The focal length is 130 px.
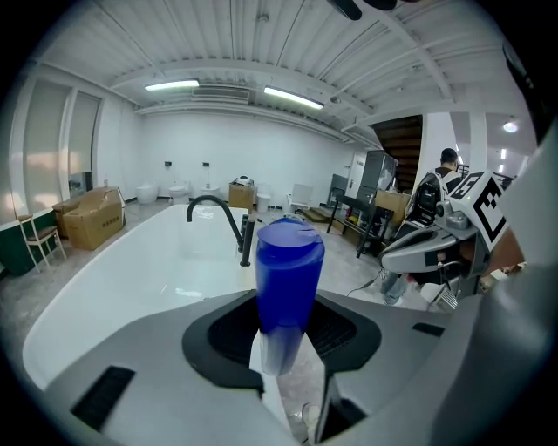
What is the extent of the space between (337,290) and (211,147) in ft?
13.138

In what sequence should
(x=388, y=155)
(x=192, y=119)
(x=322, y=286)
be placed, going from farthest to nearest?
(x=192, y=119), (x=388, y=155), (x=322, y=286)

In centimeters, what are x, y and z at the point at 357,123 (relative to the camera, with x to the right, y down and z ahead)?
(189.0, -241.7, 241.3)

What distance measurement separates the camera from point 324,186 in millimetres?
4083

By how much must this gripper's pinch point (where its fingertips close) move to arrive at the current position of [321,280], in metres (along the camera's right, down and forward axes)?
(0.465, 0.576, 1.258)

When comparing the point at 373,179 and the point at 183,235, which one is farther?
the point at 373,179

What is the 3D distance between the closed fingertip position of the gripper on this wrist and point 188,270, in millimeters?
1171

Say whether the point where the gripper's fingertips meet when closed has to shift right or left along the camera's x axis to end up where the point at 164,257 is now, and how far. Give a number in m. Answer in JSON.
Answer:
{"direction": "left", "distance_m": 0.871}

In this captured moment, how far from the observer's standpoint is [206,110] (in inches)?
98.68

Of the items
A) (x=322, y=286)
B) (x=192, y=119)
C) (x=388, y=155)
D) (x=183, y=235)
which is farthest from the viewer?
(x=192, y=119)

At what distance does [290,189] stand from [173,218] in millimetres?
3307

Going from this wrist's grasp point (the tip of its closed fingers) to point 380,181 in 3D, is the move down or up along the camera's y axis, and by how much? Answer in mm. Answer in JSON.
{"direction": "up", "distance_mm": 937}

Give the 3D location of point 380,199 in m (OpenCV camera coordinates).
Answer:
(1.830, -0.450, 2.008)

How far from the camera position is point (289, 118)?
107.75 inches

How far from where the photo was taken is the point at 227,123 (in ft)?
9.236

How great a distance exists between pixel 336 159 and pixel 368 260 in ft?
10.912

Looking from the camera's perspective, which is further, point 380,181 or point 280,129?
point 280,129

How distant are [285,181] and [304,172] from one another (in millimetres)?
650

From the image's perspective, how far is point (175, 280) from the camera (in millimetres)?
802

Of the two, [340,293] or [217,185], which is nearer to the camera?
[340,293]

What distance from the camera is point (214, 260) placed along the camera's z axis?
1.126m

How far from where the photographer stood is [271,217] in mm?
3108

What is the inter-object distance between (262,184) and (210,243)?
2.652m

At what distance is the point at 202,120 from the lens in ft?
8.628

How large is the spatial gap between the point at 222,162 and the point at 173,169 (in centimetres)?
140.0

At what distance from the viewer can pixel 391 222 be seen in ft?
6.327

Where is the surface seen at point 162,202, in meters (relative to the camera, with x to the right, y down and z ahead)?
(-3.081, -0.570, 2.804)
